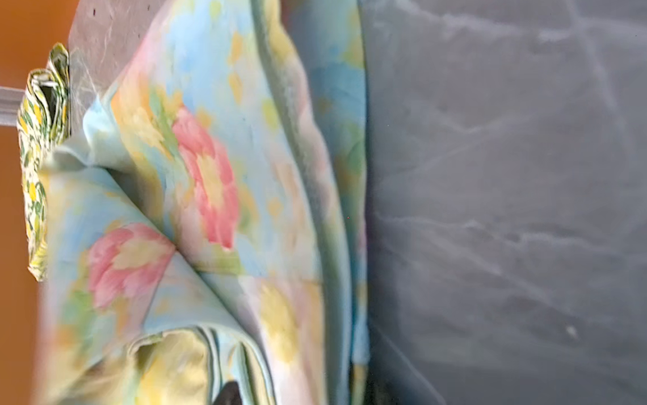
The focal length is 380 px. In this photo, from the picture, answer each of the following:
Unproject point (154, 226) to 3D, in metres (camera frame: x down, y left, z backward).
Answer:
(0.010, 0.077, -0.170)

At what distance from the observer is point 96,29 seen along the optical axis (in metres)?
0.335

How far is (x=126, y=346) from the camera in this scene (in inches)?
5.26

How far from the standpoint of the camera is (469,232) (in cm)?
8.4

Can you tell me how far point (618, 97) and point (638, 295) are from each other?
3.0 cm

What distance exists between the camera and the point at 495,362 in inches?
3.19

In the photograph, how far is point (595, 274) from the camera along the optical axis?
68 millimetres

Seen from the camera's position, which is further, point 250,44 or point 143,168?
point 143,168

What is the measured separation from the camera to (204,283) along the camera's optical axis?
0.139m

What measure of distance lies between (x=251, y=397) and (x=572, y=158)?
102mm

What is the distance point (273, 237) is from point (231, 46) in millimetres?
53

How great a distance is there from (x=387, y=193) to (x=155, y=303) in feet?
0.294

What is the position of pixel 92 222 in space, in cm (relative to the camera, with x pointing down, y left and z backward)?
(0.8, 10.5, -16.9)

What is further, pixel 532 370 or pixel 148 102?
pixel 148 102

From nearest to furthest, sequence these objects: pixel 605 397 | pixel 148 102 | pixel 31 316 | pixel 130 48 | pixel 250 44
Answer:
pixel 605 397 → pixel 250 44 → pixel 148 102 → pixel 130 48 → pixel 31 316

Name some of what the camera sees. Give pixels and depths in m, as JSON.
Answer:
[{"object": "flower skirt", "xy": [247, 181], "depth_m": 0.115}]

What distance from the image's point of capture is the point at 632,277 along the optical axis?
0.212ft

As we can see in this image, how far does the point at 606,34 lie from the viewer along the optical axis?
0.066 m
